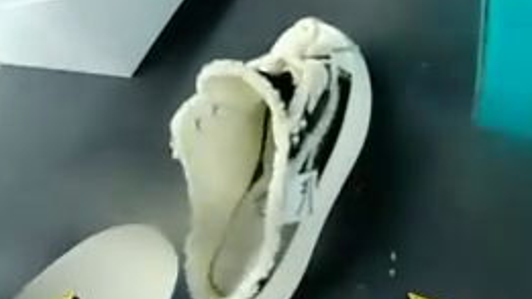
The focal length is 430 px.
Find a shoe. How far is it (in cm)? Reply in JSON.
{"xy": [276, 190], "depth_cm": 26.3}
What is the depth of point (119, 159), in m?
0.449
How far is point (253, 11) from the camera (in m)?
0.495
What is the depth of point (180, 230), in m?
0.374
